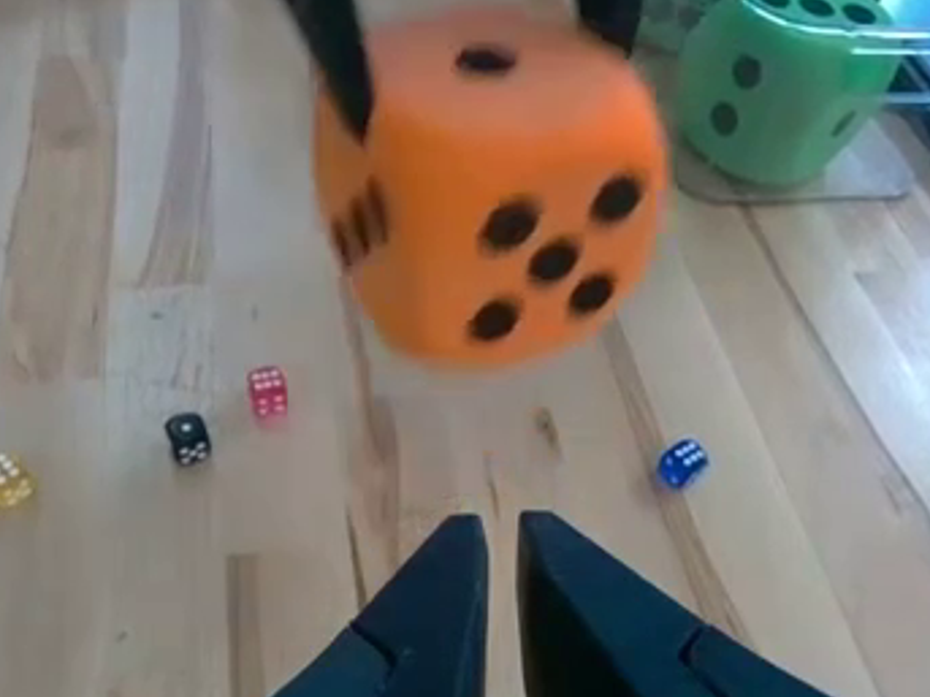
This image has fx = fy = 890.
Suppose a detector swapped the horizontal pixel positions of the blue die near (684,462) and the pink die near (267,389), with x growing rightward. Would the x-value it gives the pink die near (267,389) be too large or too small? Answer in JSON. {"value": "too large"}
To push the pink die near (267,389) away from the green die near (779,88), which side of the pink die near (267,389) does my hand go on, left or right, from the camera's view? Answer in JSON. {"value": "right"}
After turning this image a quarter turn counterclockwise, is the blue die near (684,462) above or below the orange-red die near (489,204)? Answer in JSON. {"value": "above"}
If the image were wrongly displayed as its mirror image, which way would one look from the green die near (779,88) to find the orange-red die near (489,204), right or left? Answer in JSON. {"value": "right"}
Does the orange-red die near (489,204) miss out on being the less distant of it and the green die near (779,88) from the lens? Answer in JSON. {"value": "no"}
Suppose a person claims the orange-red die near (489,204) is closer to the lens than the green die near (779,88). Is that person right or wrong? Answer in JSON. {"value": "right"}
